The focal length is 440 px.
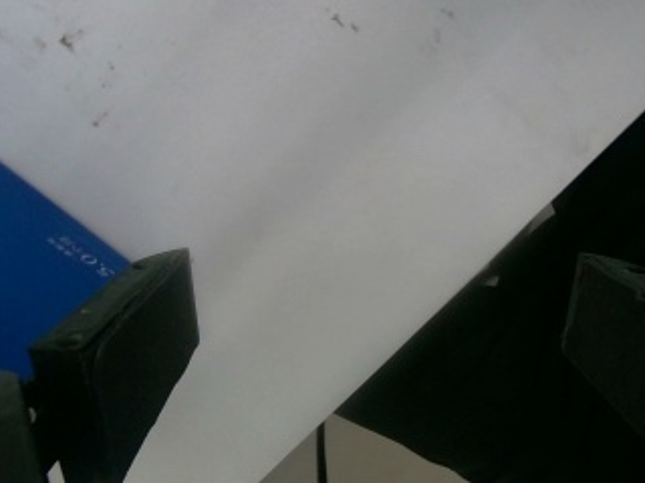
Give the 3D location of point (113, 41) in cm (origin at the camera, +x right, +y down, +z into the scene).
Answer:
(-11.2, -10.7, 23.6)

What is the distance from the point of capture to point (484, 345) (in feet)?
1.198

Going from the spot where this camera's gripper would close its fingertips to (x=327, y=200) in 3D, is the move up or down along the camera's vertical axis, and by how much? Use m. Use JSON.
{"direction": "up", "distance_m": 0.032}

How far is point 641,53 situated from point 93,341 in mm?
309

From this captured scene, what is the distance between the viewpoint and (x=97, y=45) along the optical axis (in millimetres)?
237

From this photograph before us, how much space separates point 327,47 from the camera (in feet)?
0.786

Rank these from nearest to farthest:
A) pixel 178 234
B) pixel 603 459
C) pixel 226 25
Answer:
pixel 226 25 < pixel 178 234 < pixel 603 459

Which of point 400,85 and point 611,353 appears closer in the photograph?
point 611,353

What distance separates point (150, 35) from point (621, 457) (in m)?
0.465

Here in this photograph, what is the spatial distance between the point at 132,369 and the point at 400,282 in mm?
214

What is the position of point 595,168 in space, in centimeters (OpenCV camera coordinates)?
(22.8, -6.2, 35.7)

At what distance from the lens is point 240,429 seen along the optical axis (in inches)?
11.59

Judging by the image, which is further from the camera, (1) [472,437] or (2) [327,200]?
(1) [472,437]

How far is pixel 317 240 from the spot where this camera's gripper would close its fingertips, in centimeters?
15.3

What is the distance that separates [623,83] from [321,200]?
189 mm

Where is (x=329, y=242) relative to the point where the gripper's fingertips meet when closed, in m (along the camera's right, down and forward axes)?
(-0.008, -0.007, 0.152)

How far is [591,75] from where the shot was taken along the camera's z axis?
0.810 ft

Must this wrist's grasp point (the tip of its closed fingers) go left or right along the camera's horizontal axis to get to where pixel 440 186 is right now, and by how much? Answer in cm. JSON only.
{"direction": "right", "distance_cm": 5.7}

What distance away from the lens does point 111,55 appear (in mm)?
238

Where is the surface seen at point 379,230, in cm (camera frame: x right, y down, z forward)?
(3.5, -0.7, 26.5)

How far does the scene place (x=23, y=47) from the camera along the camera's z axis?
0.236 metres

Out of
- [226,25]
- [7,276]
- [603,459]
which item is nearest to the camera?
[7,276]

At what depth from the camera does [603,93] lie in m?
0.249

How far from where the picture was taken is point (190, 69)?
0.789 ft

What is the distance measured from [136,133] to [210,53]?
6.1 cm

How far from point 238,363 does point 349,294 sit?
84 millimetres

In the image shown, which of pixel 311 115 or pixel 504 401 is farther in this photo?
pixel 504 401
